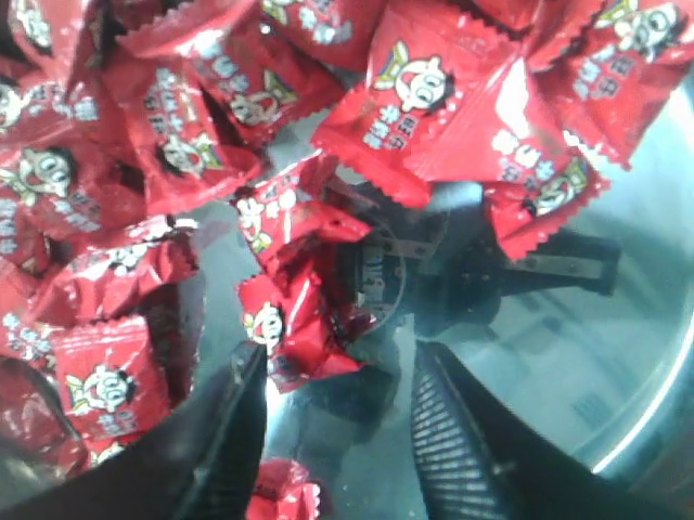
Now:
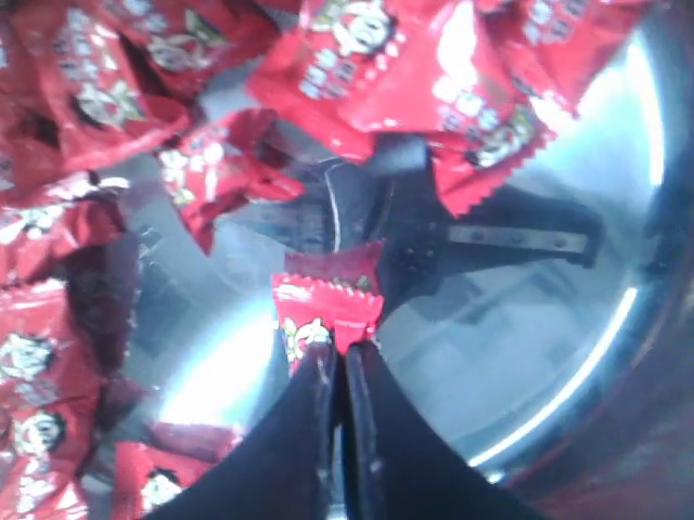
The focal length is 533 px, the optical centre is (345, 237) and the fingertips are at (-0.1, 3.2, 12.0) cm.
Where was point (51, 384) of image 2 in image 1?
[130, 415]
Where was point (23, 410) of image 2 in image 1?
[101, 440]
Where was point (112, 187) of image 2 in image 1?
[184, 228]
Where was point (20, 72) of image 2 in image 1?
[109, 123]
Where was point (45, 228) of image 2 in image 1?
[129, 265]
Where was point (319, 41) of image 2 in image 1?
[382, 98]
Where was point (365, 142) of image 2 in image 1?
[425, 189]
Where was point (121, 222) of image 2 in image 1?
[193, 260]
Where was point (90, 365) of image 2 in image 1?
[163, 398]
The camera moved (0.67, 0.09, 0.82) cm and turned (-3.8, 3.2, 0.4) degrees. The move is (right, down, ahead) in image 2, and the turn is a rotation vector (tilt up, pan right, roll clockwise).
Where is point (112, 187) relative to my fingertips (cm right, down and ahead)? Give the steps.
Match in image 1: (184, 228)
Lens distortion: small
Without the rotation = (184, 228) rotated by (3.8, -3.2, -0.4) degrees = (150, 193)
Disparity in x = 150 - 112 = 38 px
Pixels from centre = 150 - 345 = -195 px
Depth = (focal length × move right - pixels from centre × move ahead) / disparity = (533 × 0.67 - (-195) × 0.82) / 38 = (357.11 - (-159.9)) / 38 = 517.01 / 38 = 13.6 cm
Right of the camera = (x - centre x) × depth / focal length = (112 - 345) × 13.6 / 533 = -5.9 cm
Down from the camera = (y - centre y) × depth / focal length = (187 - 237) × 13.6 / 533 = -1.3 cm
Offset = (right, down, depth) - fingertips = (-5.9, -1.3, 13.6) - (-0.1, 3.2, 12.0) = (-5.8, -4.5, 1.6) cm
Is that point where the fingertips would close? no
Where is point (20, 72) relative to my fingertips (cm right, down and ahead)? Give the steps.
Match in image 1: (109, 123)
Lens distortion: small
Without the rotation = (109, 123) rotated by (3.8, -3.2, -0.4) degrees = (67, 84)
Disparity in x = 67 - 20 = 47 px
Pixels from centre = 67 - 345 = -278 px
Depth = (focal length × move right - pixels from centre × move ahead) / disparity = (533 × 0.67 - (-278) × 0.82) / 47 = (357.11 - (-227.96)) / 47 = 585.07 / 47 = 12.4 cm
Right of the camera = (x - centre x) × depth / focal length = (20 - 345) × 12.4 / 533 = -7.6 cm
Down from the camera = (y - centre y) × depth / focal length = (72 - 237) × 12.4 / 533 = -3.8 cm
Offset = (right, down, depth) - fingertips = (-7.6, -3.8, 12.4) - (-0.1, 3.2, 12.0) = (-7.5, -7.0, 0.4) cm
Is that point where the fingertips would close? no
